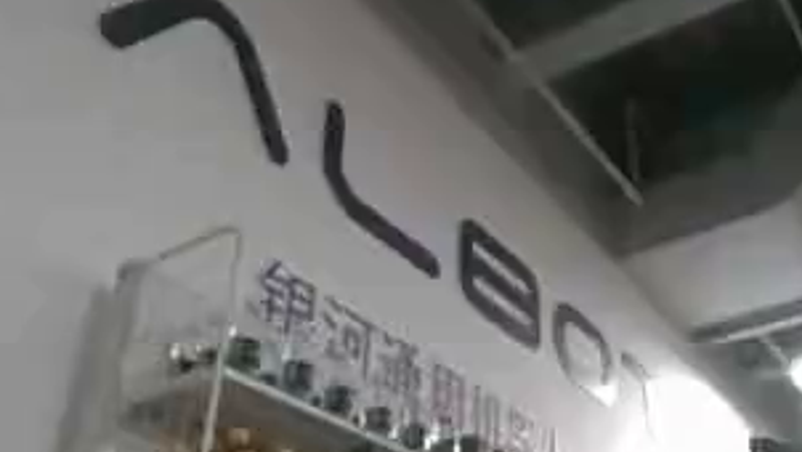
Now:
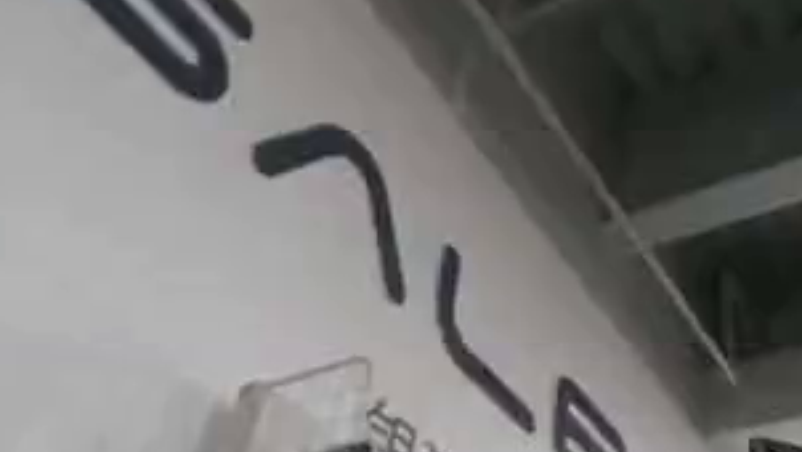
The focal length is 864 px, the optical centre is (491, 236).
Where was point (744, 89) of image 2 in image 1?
out of view
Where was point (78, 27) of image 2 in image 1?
out of view
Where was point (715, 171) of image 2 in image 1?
out of view
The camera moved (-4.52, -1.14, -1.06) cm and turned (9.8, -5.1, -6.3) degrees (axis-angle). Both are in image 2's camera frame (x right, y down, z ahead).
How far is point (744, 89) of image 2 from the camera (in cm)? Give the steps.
Match in image 1: out of view, so can't triangulate
Estimated depth ≈ 196.4 cm
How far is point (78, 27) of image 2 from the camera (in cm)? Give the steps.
Match in image 1: out of view, so can't triangulate
Estimated depth ≈ 85.7 cm
